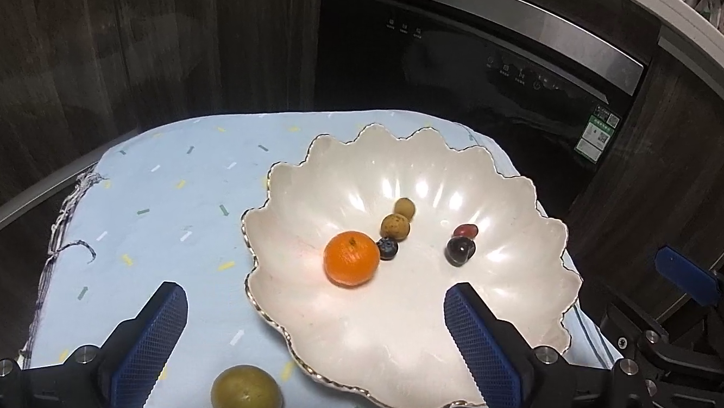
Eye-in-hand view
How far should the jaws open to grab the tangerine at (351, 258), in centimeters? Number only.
4.6
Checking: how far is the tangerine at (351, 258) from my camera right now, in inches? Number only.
10.4
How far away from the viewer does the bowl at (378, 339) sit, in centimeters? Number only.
24.3
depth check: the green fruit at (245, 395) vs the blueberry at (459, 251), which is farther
blueberry
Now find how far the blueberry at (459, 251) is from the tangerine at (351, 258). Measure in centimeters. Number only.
10.7
